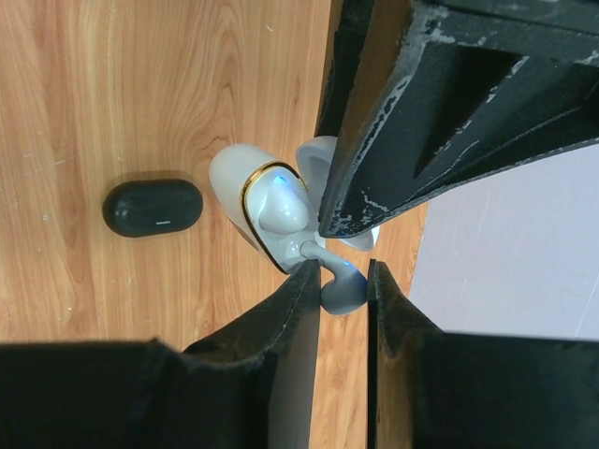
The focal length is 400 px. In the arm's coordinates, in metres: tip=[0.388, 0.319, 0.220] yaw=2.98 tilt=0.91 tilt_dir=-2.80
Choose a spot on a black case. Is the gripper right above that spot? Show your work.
Black case: at (153, 207)
Where the gripper would land: (121, 158)
Offset right in the image: about 0.004 m
Offset up in the image: about -0.032 m
Image right, in the arm's axes = (cos(yaw), sin(yaw)) = (cos(2.98), sin(2.98)) = (-0.987, 0.161)
Image up, in the arm's axes = (-sin(yaw), cos(yaw)) = (-0.161, -0.987)
Move = offset right * image right + offset up * image up = 0.004 * (-0.987, 0.161) + (-0.032) * (-0.161, -0.987) = (0.001, 0.032) m
New position = tip + move = (0.388, 0.319) + (0.001, 0.032) = (0.389, 0.351) m
Length of the move = sqrt(0.001^2 + 0.032^2) = 0.032 m
Lined up (within 0.02 m)? 0.032 >= 0.02, so no
